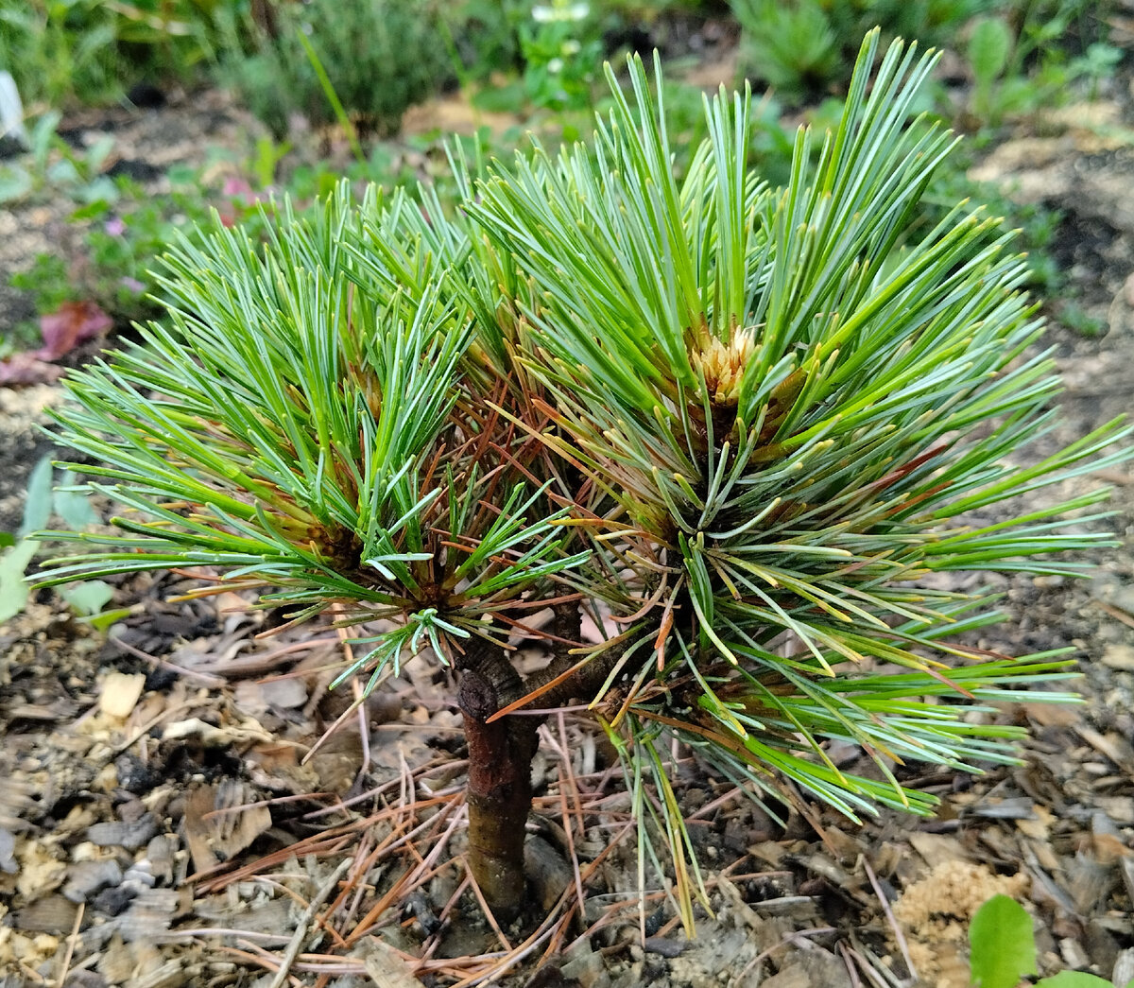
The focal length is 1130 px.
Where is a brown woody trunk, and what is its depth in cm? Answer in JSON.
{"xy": [511, 753], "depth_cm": 27.0}
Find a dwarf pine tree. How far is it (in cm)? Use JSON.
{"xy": [618, 447], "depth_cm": 22.8}
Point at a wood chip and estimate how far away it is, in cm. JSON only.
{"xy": [222, 822], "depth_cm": 30.4}
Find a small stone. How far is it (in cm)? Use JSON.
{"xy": [123, 833], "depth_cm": 29.7}
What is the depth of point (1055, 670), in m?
0.335
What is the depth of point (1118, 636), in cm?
34.5
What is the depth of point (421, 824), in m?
0.311
